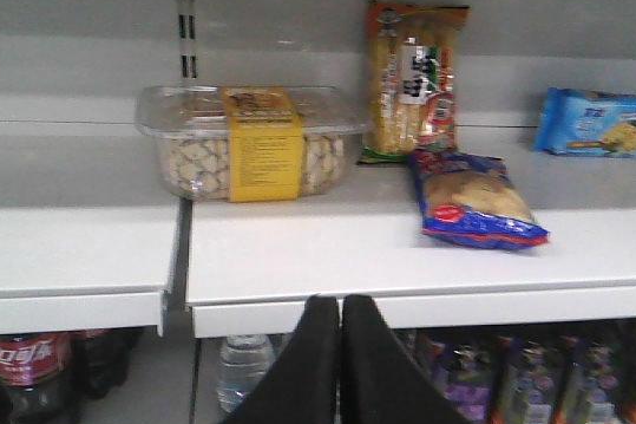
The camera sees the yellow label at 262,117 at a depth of 56 cm.
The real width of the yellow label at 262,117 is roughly 7 cm.
